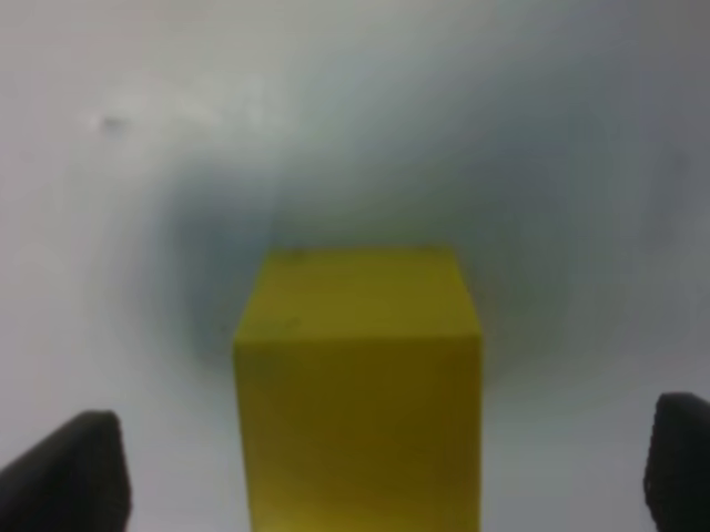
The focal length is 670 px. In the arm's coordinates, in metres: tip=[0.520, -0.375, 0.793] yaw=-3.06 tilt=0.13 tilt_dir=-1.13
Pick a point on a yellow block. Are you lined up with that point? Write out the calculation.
Yellow block: at (358, 343)
Spot straight below the gripper: (371, 435)
Gap right in the picture ≈ -0.003 m
Gap up in the picture ≈ 0.025 m
Picture right, in the arm's axes = (cos(yaw), sin(yaw)) = (cos(-3.06), sin(-3.06)) = (-0.997, -0.082)
Picture up, in the arm's axes = (-sin(yaw), cos(yaw)) = (0.082, -0.997)
Move = gap right × picture right + gap up × picture up = -0.003 × (-0.997, -0.082) + 0.025 × (0.082, -0.997) = (0.005, -0.025) m
Target = tip + move = (0.520, -0.375) + (0.005, -0.025) = (0.525, -0.400) m
Distance to move = √(0.005² + (-0.025)²) = 0.025 m
Lined up (within 0.02 m)? 0.025 ≥ 0.02, so no
